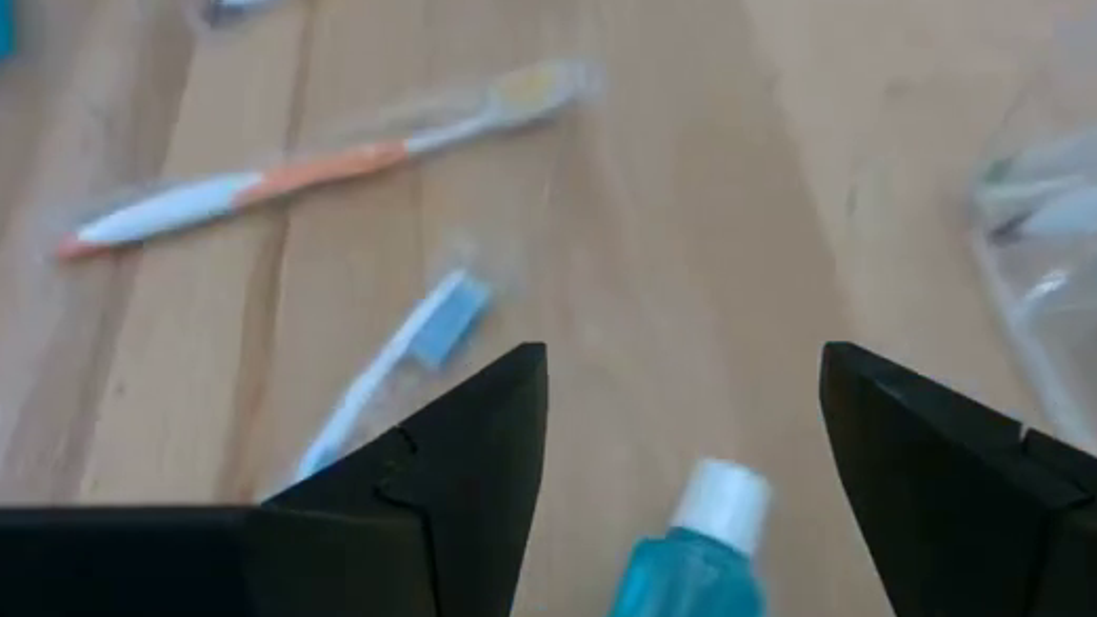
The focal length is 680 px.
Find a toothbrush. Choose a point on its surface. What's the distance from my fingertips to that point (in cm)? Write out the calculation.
Where the fingertips would meet: at (684, 366), depth ≈ 10.9 cm
Toothbrush: at (527, 93), depth ≈ 25.1 cm
Forward = object depth − fingertip depth = 25.1 − 10.9 = 14.2 cm
Right of the fingertips ≈ -4.4 cm
Down from the fingertips ≈ -7.7 cm
Distance = √(forward² + right² + down²) = √(14.2² + (-4.4)² + (-7.7)²) = 16.7 cm
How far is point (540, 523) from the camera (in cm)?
18.6
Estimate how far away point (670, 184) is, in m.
0.249
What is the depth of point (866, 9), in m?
0.305
